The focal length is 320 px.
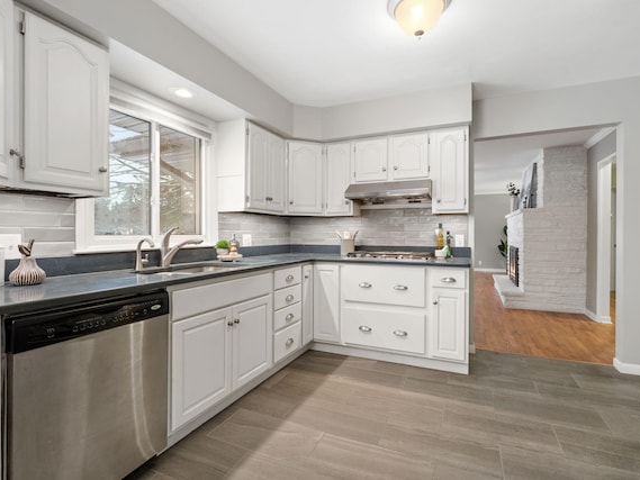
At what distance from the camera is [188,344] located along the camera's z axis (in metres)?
1.80

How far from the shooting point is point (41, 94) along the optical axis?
1548 mm

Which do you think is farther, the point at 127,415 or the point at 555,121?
the point at 555,121

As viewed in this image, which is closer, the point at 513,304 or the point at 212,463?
the point at 212,463

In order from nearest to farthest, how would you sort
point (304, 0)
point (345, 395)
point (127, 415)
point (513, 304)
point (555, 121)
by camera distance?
point (127, 415) < point (304, 0) < point (345, 395) < point (555, 121) < point (513, 304)

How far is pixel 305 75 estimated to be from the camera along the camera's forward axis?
2.85m

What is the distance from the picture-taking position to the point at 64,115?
163cm

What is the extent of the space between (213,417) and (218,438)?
0.24 m

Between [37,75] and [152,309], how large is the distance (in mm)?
1213

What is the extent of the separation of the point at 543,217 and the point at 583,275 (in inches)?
39.5

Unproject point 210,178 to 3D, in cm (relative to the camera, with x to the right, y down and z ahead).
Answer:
(-102, -58, 303)

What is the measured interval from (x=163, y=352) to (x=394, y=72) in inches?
107

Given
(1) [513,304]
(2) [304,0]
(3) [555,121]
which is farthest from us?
(1) [513,304]

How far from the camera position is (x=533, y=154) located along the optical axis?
5.30 meters

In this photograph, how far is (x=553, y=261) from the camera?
4690 millimetres

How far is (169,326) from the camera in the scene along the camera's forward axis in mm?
1689

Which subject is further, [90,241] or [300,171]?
[300,171]

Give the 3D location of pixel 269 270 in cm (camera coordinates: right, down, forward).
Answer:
(-40, 24, 253)

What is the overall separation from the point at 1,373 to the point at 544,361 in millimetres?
3736

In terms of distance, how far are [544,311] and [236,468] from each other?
4956 mm

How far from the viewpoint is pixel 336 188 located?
11.6 feet

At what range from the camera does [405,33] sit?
7.02 ft

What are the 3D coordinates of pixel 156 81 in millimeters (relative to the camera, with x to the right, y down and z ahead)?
(-1106, -1080, 2204)
